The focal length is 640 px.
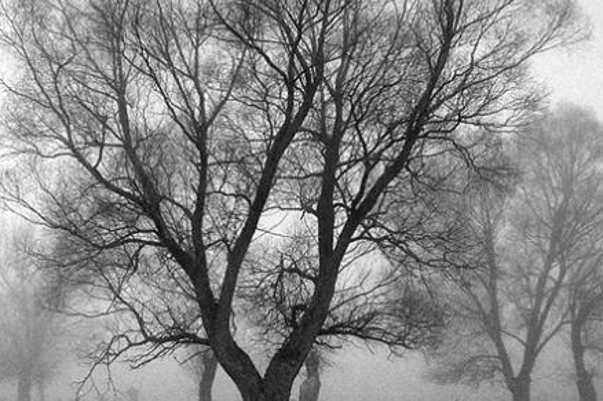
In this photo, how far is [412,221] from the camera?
1722cm

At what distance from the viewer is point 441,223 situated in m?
17.0

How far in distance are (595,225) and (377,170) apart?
615 inches

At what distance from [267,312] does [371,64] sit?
697 centimetres

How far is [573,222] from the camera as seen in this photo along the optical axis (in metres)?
28.8

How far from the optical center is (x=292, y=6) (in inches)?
557

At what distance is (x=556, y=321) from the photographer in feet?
102

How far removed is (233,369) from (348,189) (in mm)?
5034

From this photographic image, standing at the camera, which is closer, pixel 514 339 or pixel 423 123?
pixel 423 123

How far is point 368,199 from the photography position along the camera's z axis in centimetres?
1452

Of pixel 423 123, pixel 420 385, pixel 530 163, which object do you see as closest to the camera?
pixel 423 123

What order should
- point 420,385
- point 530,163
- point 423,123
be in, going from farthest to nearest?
point 420,385
point 530,163
point 423,123

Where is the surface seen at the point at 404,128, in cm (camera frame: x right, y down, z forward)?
(228, -164, 1465)

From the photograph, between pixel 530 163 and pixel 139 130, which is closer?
pixel 139 130

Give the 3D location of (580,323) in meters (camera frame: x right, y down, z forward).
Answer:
(12.08, 5.30, 29.88)

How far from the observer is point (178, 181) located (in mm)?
18466

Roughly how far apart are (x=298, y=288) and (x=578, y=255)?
1787cm

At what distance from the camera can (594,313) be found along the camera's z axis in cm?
3014

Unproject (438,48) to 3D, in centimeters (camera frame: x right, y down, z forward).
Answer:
(302, -340, 1445)

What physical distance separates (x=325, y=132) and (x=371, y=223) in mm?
2327

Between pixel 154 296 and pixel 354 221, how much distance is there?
1168 centimetres

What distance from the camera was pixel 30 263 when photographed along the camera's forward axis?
14.1 metres

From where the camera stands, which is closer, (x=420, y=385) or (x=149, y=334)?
(x=149, y=334)
